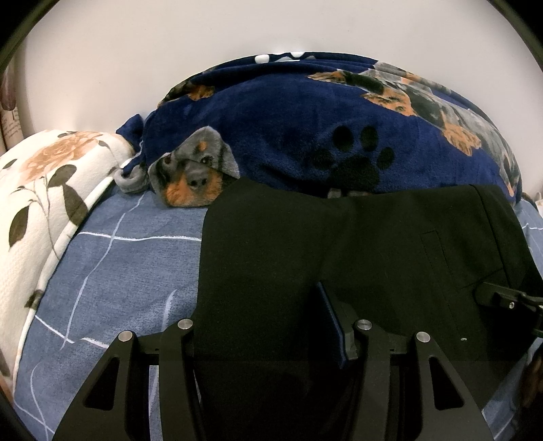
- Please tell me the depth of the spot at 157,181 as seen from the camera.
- 21 cm
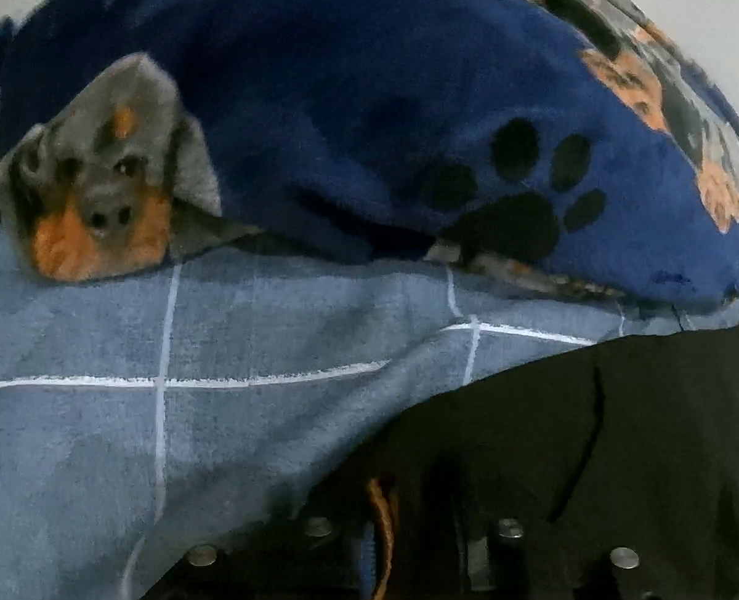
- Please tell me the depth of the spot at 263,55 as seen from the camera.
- 9 cm
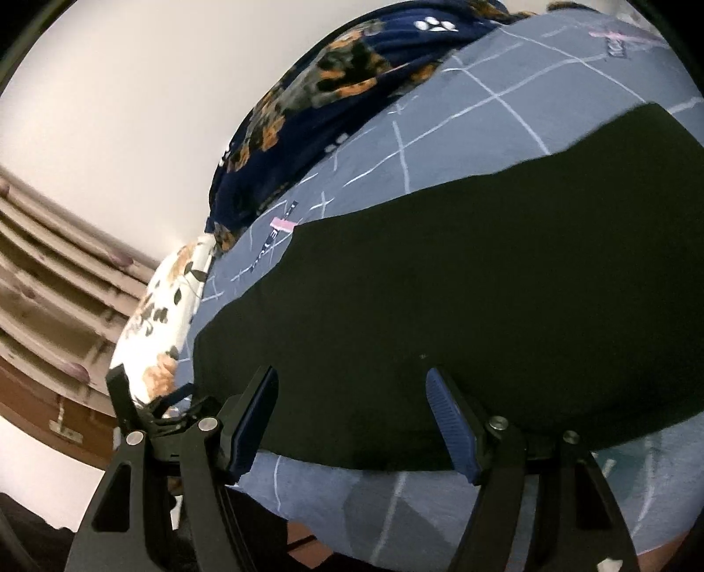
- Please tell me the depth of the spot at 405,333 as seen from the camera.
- 16 cm
